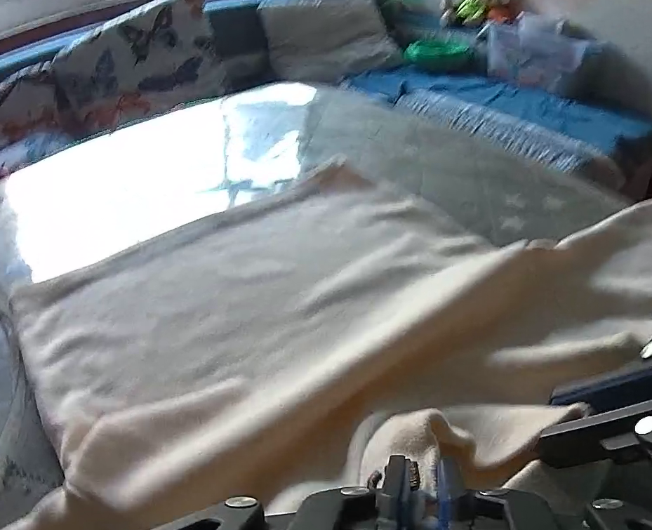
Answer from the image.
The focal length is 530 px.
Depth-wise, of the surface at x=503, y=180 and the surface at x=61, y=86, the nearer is the surface at x=503, y=180.
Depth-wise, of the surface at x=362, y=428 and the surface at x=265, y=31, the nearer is the surface at x=362, y=428.
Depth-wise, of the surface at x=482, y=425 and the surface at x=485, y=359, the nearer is the surface at x=482, y=425.
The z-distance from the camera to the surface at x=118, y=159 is 21 inches.
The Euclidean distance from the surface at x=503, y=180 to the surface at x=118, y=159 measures 15 inches.
